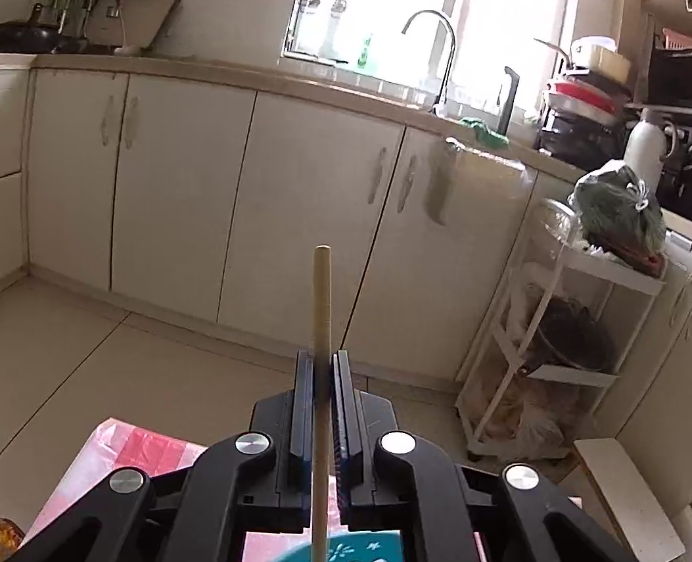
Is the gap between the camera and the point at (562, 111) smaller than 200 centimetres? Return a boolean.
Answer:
true
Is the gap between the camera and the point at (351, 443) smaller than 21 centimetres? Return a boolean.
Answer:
true
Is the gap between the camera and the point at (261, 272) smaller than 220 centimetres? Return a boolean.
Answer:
true
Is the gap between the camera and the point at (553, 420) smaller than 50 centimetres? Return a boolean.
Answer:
false
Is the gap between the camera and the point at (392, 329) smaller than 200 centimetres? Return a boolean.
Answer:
true
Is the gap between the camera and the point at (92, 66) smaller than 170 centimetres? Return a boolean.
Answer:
true
